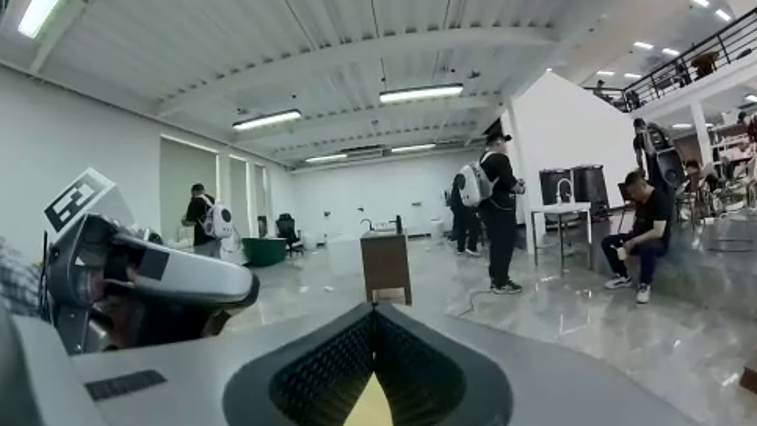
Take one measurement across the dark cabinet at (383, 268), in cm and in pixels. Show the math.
Physical size ≈ 43.6 cm
Edge pixels: (364, 270), (408, 266)
Apparent size = sqrt((408 - 364)^2 + (270 - 266)^2) = 44 px
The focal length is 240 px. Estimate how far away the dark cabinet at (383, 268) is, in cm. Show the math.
Depth = focal length * physical size / apparent size = 240 * 43.6 / 44 = 237.8 cm
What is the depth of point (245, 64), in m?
2.433
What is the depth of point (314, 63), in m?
2.425
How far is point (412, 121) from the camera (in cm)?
471.9
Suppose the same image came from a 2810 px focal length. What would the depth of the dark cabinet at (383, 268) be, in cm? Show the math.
Depth = focal length * physical size / apparent size = 2810 * 43.6 / 44 = 2784.5 cm
